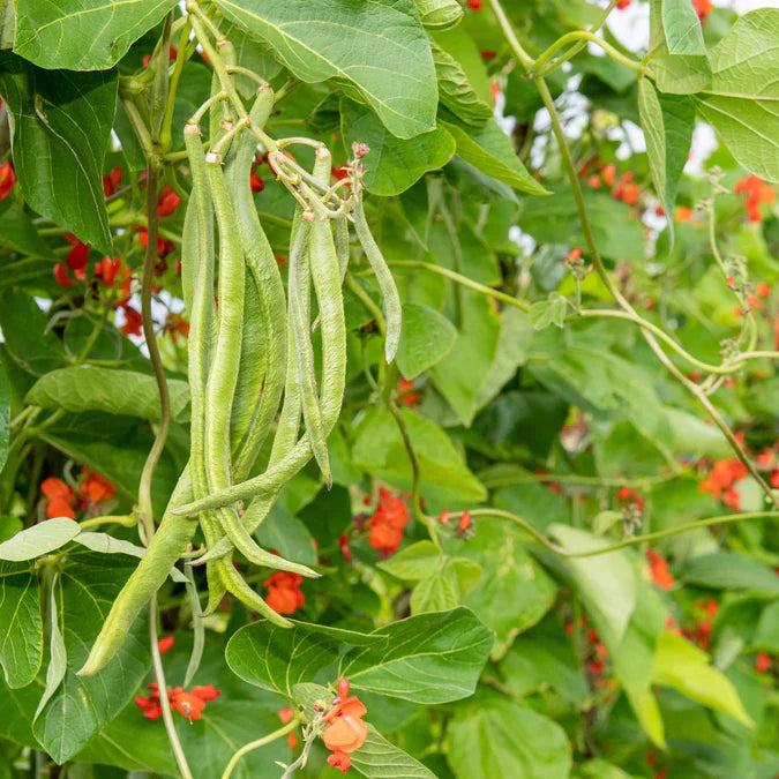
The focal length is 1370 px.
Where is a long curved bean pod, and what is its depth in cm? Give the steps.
Position in the image: (381, 278)
Endpoints: (357, 192), (394, 358)
Size in pixels = √((394 − 357)² + (358 − 192)²) = 170 px
True size ≈ 7.4 cm
Distance from the camera = focal length × true size ÷ size in pixels = 1370 × 7.4 ÷ 170 = 59.6 cm
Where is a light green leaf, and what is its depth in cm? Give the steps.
Position in the image: (77, 636)
Endpoints: (68, 758), (103, 555)
Size in pixels = √((103 − 68)² + (758 − 555)²) = 206 px
True size ≈ 10.8 cm
Distance from the camera = focal length × true size ÷ size in pixels = 1370 × 10.8 ÷ 206 = 71.8 cm
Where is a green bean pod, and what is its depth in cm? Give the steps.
Position in the image: (144, 579)
Endpoints: (89, 674), (188, 471)
Size in pixels = √((188 − 89)² + (674 − 471)²) = 226 px
True size ≈ 9.8 cm
Distance from the camera = focal length × true size ÷ size in pixels = 1370 × 9.8 ÷ 226 = 59.4 cm
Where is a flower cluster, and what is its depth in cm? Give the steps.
Position in the image: (178, 701)
Endpoints: (135, 704), (221, 694)
Size in pixels = √((221 − 135)² + (704 − 694)²) = 87 px
True size ≈ 4.8 cm
Distance from the camera = focal length × true size ÷ size in pixels = 1370 × 4.8 ÷ 87 = 75.6 cm
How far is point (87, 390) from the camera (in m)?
0.79
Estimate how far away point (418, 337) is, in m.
0.89
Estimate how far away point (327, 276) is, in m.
0.57
